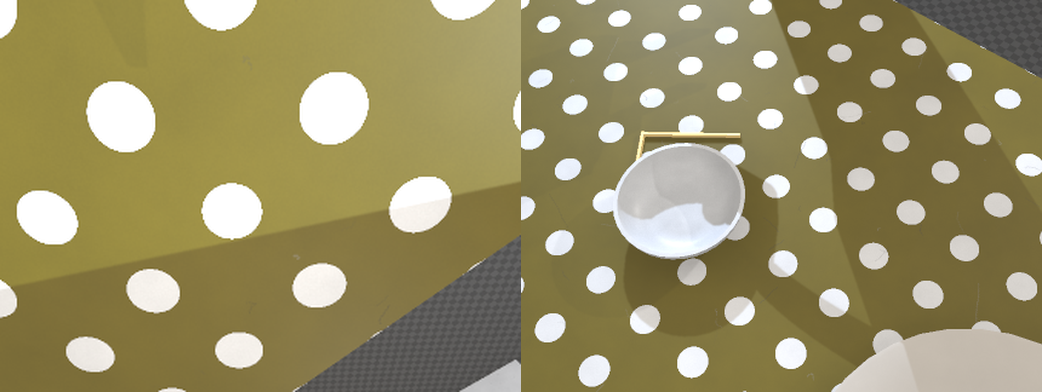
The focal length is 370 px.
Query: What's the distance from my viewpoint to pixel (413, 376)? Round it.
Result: 137cm
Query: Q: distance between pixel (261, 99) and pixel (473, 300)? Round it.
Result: 140cm
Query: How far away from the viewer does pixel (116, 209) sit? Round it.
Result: 13cm
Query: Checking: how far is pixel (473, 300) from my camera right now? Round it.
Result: 126cm
